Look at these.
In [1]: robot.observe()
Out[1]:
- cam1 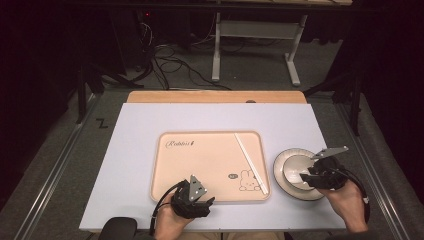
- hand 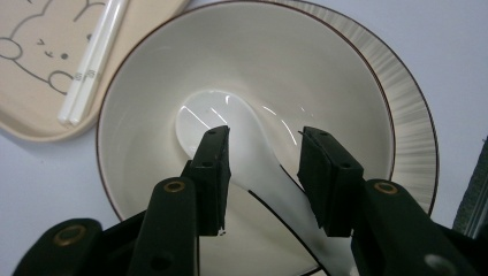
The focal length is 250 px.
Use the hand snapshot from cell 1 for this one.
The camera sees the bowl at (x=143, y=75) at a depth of 4.3 inches.
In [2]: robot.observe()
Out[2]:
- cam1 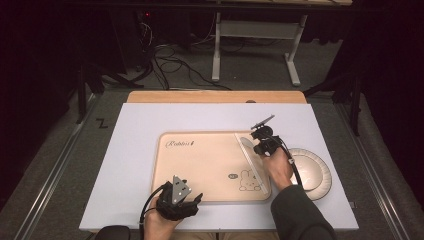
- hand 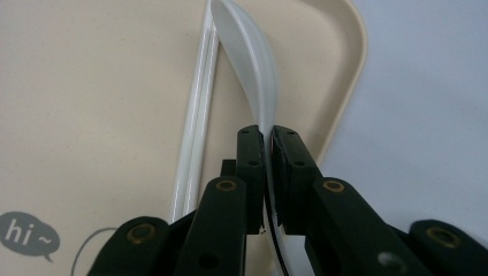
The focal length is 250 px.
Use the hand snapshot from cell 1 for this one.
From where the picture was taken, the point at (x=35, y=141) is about 6.4 inches away.
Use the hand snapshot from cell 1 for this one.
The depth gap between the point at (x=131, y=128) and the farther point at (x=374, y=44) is 1.9 inches.
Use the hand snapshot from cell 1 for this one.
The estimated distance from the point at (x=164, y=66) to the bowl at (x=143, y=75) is 0.4 inches.
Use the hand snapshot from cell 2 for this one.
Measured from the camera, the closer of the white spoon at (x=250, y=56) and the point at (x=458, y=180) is the white spoon at (x=250, y=56).
